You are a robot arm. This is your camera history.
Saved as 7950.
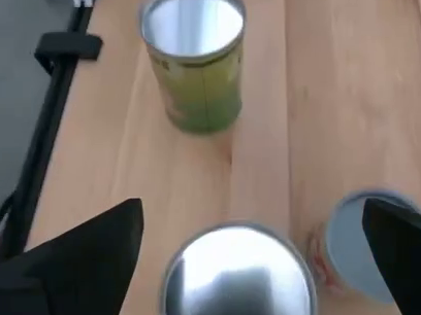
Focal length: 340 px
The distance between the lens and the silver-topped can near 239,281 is six inches.
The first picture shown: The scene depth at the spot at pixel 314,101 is eleven inches.
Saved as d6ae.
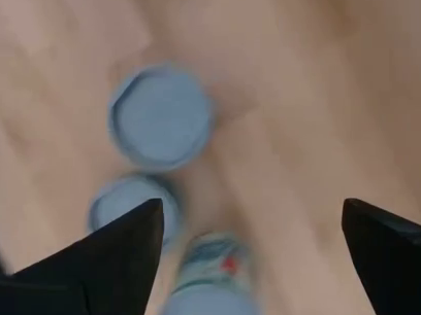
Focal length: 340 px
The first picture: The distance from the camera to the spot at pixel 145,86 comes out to twelve inches.
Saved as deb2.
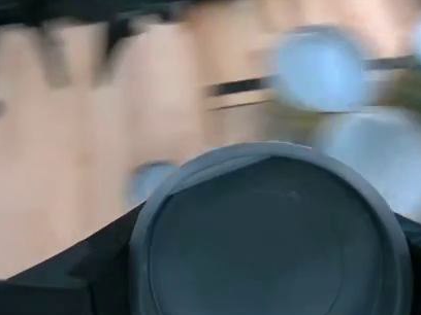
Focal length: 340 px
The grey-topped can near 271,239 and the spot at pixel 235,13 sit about twenty-one inches from each other.
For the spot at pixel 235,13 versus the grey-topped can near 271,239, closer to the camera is the grey-topped can near 271,239.
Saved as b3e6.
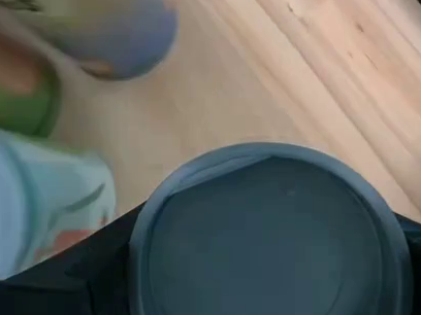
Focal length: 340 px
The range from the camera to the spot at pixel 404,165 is twelve inches.
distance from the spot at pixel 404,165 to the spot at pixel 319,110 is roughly four inches
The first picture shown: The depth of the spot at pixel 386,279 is four inches.
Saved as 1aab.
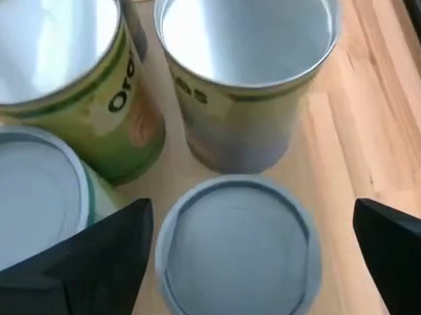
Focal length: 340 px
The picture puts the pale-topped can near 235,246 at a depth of five inches.
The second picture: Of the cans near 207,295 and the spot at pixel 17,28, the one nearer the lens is the cans near 207,295.
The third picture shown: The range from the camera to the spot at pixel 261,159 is three inches.
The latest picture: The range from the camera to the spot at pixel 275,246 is five inches.
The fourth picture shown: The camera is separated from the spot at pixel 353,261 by three inches.
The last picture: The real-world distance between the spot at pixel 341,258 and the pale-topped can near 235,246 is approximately nine inches.
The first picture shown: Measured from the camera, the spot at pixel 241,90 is eleven inches away.
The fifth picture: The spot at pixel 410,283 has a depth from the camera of three inches.
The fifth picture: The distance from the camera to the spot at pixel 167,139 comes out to fifteen inches.
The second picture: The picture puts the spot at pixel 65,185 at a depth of eleven inches.
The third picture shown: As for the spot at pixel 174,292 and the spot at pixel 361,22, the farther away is the spot at pixel 361,22.
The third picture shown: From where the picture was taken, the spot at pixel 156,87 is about nineteen inches away.
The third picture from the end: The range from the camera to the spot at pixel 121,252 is three inches.
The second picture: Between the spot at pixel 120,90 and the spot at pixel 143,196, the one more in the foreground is the spot at pixel 120,90.
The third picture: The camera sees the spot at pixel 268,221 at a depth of three inches.
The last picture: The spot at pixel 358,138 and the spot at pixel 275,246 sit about eleven inches from each other.
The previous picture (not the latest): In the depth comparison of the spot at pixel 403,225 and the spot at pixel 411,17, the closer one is the spot at pixel 403,225.
